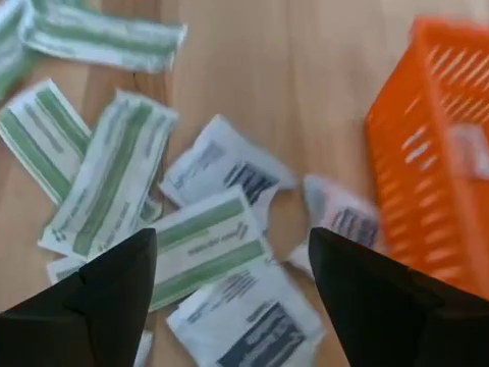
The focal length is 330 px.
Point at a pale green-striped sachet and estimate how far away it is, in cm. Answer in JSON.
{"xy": [95, 219], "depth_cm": 14.3}
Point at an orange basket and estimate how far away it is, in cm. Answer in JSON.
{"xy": [452, 214], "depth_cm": 11.3}
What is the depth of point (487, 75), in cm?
16.2
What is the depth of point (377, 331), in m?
0.071
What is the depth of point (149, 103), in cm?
16.8
